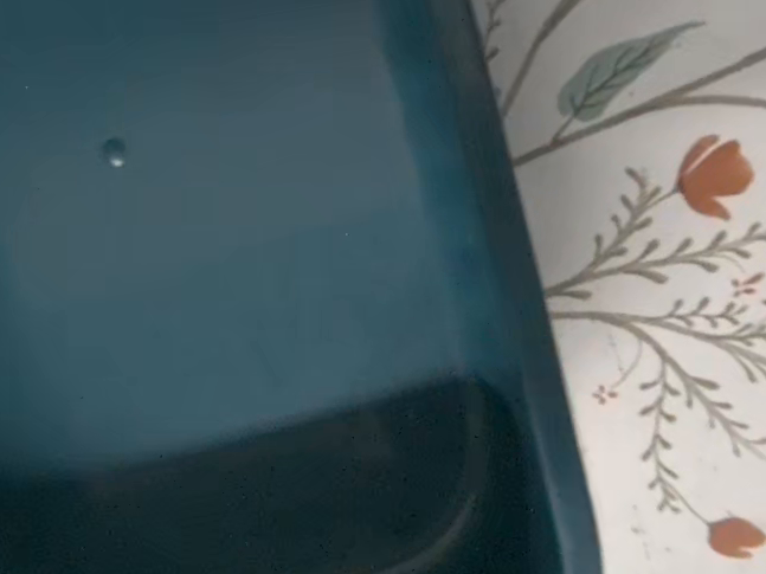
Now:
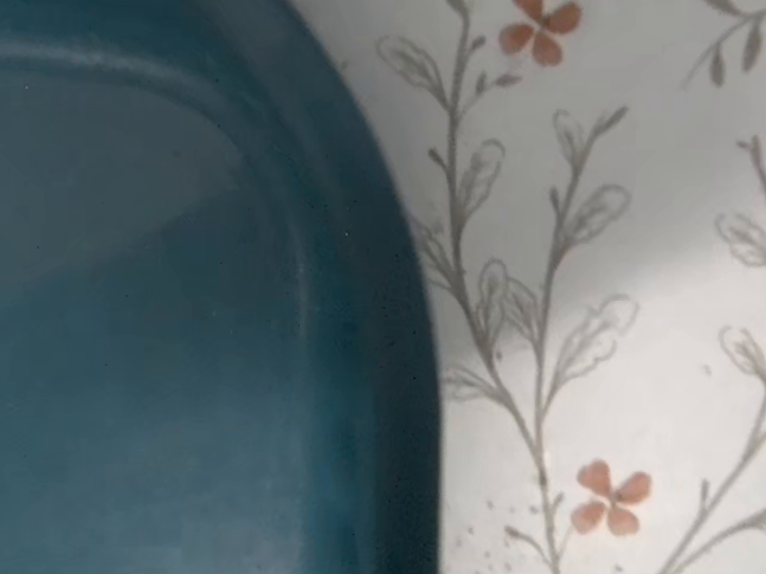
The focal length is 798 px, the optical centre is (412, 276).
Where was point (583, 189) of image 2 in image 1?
out of view
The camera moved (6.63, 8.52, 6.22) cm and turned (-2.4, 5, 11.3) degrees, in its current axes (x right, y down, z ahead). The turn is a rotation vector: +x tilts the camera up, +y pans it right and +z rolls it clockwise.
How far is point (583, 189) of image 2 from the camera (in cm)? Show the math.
In image 1: out of view, so can't triangulate
Depth by eye ≈ 13.0 cm
